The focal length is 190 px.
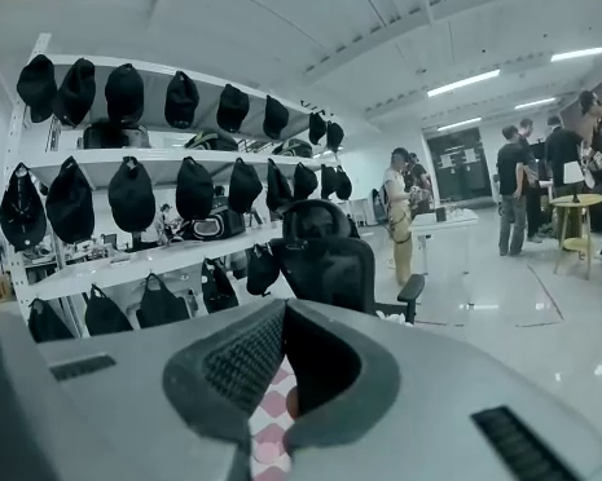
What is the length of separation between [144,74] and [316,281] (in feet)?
3.77

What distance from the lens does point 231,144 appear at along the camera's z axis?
41.21 inches

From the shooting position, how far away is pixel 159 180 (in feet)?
3.03

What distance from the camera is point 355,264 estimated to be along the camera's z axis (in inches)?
25.01

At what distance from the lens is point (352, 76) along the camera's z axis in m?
2.20

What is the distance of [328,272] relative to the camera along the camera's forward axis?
72.7 cm

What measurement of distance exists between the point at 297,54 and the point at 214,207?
2084mm

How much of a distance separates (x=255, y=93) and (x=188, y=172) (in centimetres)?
68.5

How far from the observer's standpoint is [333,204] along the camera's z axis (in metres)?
0.66

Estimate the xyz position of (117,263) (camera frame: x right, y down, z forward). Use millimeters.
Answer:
(-618, 104, 511)

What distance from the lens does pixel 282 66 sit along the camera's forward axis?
5.831 feet

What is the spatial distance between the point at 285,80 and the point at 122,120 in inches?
94.31

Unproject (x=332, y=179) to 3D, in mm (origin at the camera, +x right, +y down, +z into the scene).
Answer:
(226, -433, 1331)

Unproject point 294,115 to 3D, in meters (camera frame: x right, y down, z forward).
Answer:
(-0.039, -0.944, 1.285)

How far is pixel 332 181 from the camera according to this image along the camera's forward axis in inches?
52.60

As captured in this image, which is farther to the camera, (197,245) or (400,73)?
(400,73)

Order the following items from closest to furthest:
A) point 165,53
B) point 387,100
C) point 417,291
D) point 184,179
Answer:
1. point 184,179
2. point 417,291
3. point 165,53
4. point 387,100

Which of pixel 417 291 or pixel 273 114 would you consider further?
pixel 273 114

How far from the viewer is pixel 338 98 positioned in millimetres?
2804

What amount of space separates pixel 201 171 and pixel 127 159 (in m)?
0.27

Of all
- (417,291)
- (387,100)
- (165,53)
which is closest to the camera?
(417,291)

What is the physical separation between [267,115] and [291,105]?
0.32 meters

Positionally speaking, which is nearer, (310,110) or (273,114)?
(273,114)
